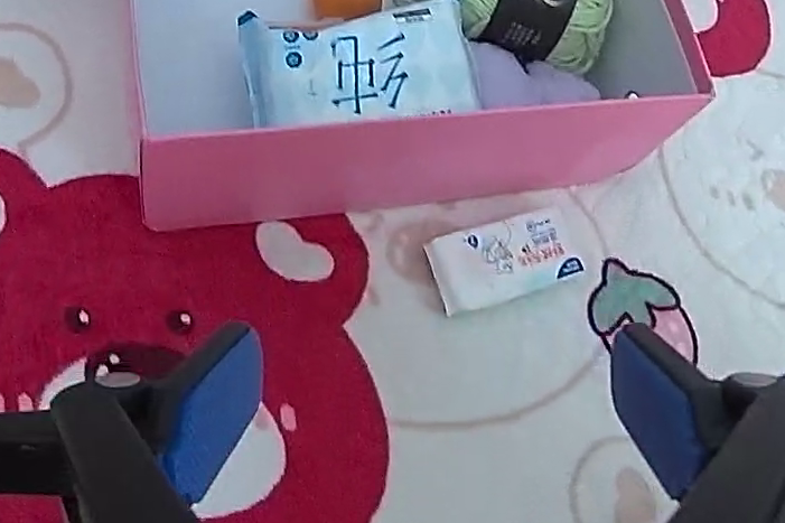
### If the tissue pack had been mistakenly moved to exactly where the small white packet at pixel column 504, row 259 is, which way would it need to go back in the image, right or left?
left

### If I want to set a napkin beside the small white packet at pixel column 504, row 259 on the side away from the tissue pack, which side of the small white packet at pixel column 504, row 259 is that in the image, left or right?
right

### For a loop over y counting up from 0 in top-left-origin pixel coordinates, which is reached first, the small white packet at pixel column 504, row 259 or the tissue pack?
the tissue pack

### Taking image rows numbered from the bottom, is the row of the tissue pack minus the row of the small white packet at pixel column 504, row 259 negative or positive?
positive

